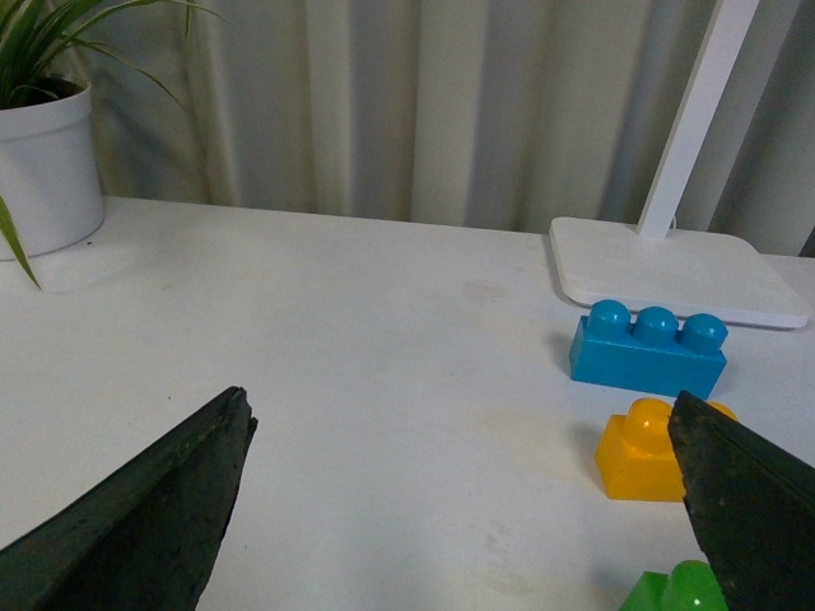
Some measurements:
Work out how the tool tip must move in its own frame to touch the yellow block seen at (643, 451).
4.7 inches to the right; 5.4 inches down; 4.8 inches forward
